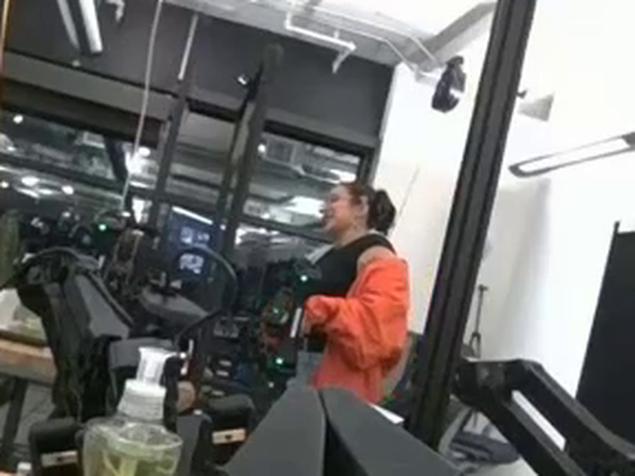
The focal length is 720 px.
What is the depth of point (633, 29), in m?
3.115
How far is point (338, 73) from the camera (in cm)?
474.2
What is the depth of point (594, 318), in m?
3.041
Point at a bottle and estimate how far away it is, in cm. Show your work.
Position in the image: (131, 448)
Opposite edges: (82, 449), (175, 465)
Apparent size = sqrt((175 - 82)^2 + (465 - 449)^2) = 94 px
Physical size ≈ 6.0 cm
Depth = focal length * physical size / apparent size = 720 * 6.0 / 94 = 46.0 cm
